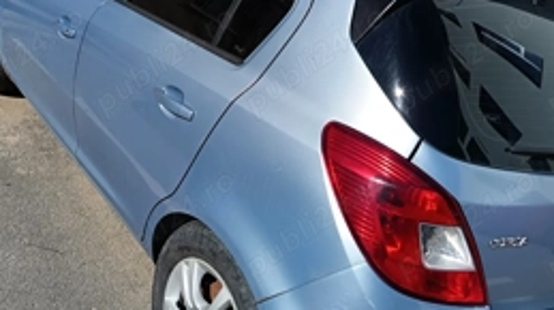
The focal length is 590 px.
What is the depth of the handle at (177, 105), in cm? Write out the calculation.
Edges: (166, 85), (187, 122)
Actual size ≈ 11.9 cm
Size in pixels = √((187 − 166)² + (122 − 85)²) = 43 px
Depth = focal length × actual size / size in pixels = 590 × 11.9 / 43 = 163.3 cm
